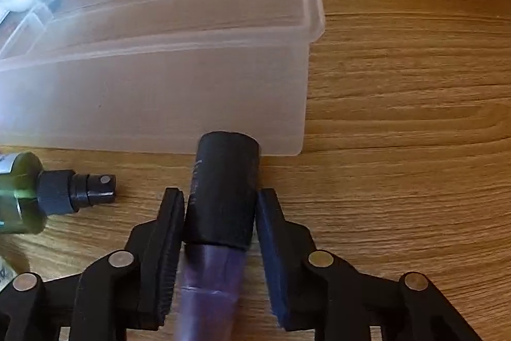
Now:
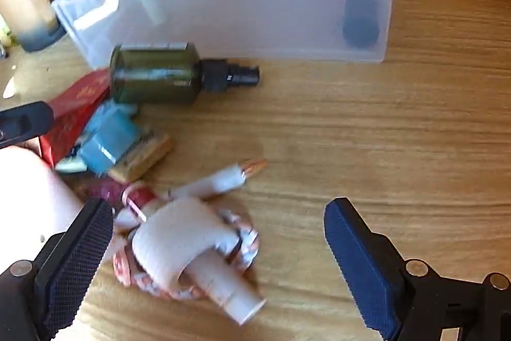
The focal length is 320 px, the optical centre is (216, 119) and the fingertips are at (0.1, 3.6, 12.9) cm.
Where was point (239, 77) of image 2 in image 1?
[86, 194]
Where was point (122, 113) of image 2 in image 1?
out of view
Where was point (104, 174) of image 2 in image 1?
out of view
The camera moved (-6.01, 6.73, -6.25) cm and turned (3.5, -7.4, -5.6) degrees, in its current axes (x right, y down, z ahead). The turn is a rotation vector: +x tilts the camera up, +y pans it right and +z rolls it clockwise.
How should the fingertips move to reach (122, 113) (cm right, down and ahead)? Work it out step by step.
Match in image 1: out of view, so can't triangulate
Depth by eye ≈ 18.7 cm
Right of the camera ≈ -5.7 cm
Down from the camera ≈ -0.4 cm
Offset = (right, down, depth) - fingertips = (-5.7, -0.4, 18.7) - (0.1, 3.6, 12.9) = (-5.8, -4.0, 5.8) cm
Between the fingers? no
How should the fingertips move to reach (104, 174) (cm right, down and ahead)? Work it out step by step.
Match in image 1: out of view, so can't triangulate
Depth by eye ≈ 18.4 cm
Right of the camera ≈ -6.8 cm
Down from the camera ≈ 3.3 cm
Offset = (right, down, depth) - fingertips = (-6.8, 3.3, 18.4) - (0.1, 3.6, 12.9) = (-6.9, -0.3, 5.5) cm
Between the fingers? no
